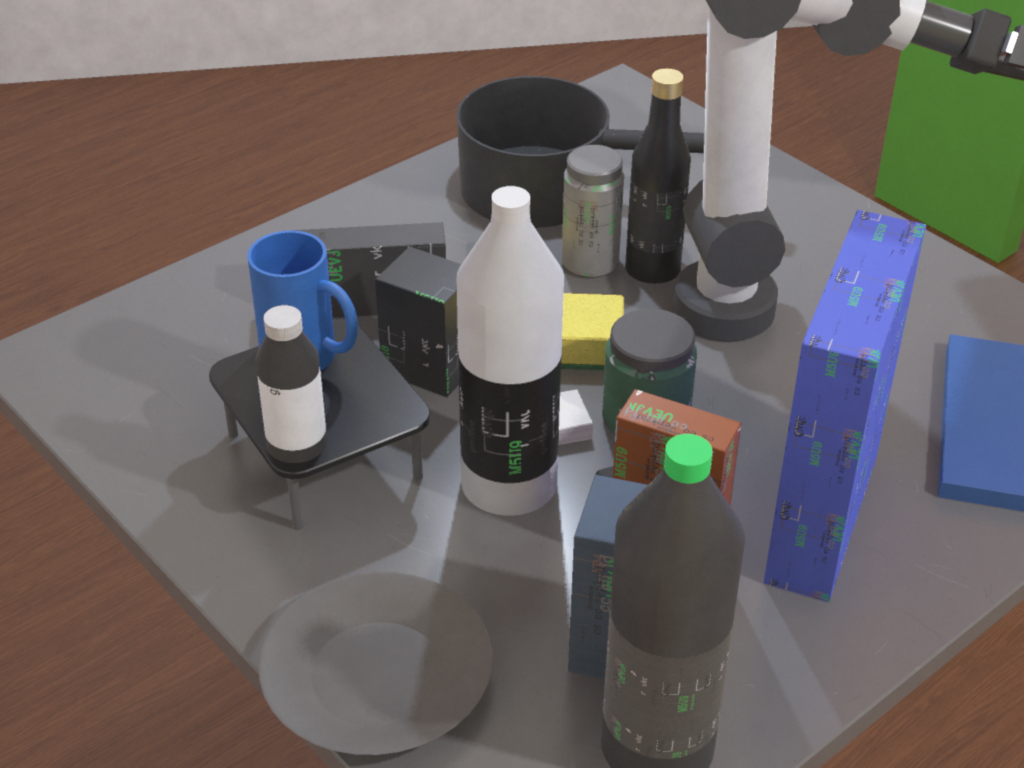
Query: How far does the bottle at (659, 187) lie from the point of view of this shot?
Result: 5.2 ft
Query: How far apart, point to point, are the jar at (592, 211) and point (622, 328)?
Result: 0.7 ft
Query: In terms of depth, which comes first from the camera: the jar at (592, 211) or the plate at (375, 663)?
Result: The plate
